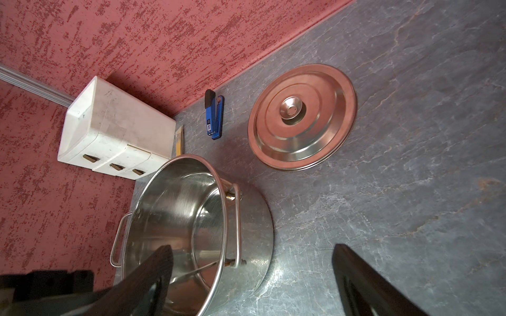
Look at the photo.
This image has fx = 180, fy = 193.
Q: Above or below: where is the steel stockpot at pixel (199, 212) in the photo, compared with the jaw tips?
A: The steel stockpot at pixel (199, 212) appears above the jaw tips in the photo.
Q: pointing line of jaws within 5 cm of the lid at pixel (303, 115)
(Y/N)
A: N
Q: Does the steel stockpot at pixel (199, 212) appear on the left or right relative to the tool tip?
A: Left!
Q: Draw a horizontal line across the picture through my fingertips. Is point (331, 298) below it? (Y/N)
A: Y.
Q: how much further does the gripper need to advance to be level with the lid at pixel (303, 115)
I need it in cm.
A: Around 33.2 cm to go.
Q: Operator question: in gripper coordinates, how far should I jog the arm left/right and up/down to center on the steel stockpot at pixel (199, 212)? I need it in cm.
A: Go 14.2 cm left and 26.2 cm down.
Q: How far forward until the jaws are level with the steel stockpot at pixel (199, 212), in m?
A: Roughly 0.306 m ahead of the tips.
